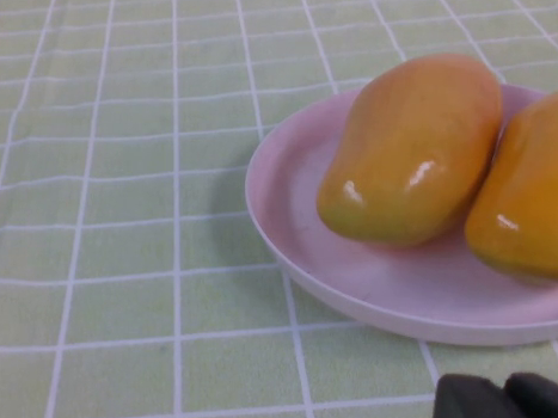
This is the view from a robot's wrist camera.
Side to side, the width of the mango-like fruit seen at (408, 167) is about 6.3 cm.
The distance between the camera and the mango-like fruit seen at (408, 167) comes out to 28.5 cm.
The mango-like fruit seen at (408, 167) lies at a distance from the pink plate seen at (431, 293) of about 5.2 cm.
